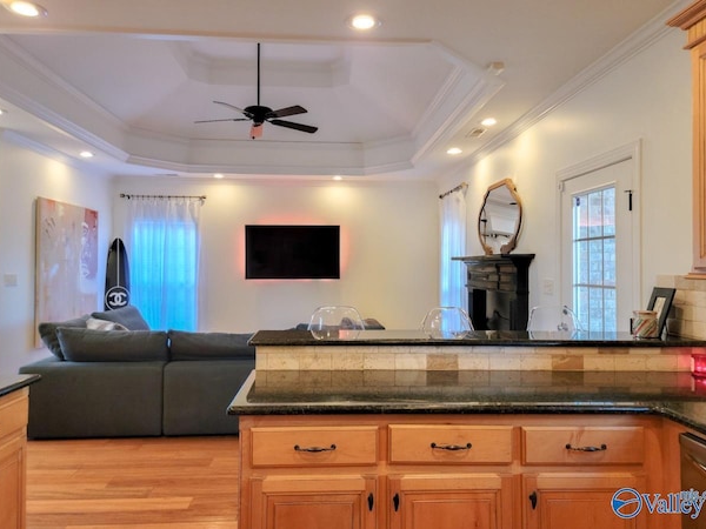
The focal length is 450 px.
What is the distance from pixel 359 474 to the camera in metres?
1.59

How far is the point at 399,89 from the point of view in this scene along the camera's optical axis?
461 centimetres

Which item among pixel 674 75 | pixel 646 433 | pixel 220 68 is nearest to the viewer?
pixel 646 433

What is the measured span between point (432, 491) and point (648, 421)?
802 millimetres

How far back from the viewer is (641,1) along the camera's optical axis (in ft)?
7.16

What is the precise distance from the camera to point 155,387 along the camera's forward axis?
342 centimetres

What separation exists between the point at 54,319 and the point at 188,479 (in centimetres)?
310

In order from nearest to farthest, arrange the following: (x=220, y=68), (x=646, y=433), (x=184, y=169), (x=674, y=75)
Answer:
(x=646, y=433) < (x=674, y=75) < (x=220, y=68) < (x=184, y=169)

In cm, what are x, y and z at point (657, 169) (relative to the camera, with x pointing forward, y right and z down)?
(238, 159, -50)

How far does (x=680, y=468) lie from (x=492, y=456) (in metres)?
0.61

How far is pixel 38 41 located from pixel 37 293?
8.04ft

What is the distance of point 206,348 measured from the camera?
3501mm

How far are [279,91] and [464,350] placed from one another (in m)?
4.00

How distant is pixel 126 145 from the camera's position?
17.8ft

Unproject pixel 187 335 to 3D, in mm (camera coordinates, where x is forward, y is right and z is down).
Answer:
(3525, -1297, 558)

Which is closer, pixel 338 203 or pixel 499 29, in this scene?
pixel 499 29

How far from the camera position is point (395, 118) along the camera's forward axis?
17.6 ft

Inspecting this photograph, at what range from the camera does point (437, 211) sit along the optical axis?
22.3 feet

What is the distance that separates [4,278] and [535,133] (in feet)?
16.2

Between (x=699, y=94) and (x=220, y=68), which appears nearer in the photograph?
(x=699, y=94)

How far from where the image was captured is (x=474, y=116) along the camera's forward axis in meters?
3.78

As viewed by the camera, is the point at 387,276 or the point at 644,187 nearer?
the point at 644,187

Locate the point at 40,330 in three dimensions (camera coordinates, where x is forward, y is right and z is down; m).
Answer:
(3.61, -2.51, 0.53)
